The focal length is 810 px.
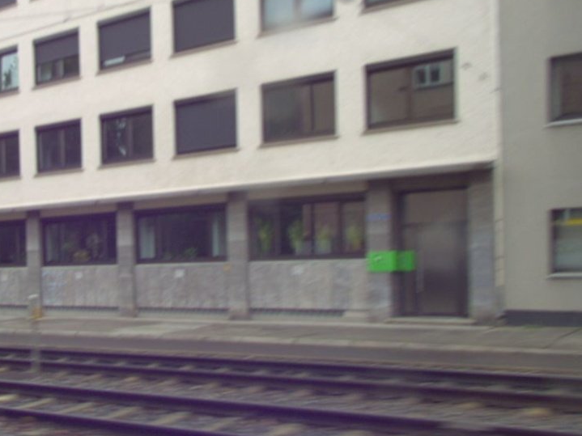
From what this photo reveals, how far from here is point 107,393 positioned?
927cm

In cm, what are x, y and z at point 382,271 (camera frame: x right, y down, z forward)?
(219, 132, 2138)

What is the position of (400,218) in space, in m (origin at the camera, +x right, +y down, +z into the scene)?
(2.66, 0.03, 21.85)

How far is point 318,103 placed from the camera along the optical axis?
1083 inches

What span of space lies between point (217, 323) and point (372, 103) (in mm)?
6890

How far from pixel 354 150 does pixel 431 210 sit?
3.71m

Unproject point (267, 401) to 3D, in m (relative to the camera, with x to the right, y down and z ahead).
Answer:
(-0.24, 1.80, 8.21)

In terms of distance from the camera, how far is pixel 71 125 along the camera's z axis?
26829 millimetres

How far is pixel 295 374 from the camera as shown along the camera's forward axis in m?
10.5

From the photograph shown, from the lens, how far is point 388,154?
21.6 meters

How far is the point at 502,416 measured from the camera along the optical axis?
8.51 meters

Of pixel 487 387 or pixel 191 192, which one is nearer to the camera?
pixel 487 387

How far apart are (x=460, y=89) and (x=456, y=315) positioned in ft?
17.3

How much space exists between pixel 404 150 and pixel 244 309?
19.6 ft

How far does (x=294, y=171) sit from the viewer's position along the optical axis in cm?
2274

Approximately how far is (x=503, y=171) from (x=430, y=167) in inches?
61.7

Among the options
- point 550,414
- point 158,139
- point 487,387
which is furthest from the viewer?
point 158,139

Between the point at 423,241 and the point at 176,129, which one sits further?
the point at 176,129

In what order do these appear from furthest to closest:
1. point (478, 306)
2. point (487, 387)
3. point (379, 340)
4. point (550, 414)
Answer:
point (478, 306)
point (379, 340)
point (487, 387)
point (550, 414)

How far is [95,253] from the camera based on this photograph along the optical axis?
26491 millimetres

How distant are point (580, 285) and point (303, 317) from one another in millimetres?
6585

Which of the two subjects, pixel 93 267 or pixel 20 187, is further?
pixel 20 187

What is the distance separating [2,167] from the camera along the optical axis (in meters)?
28.4
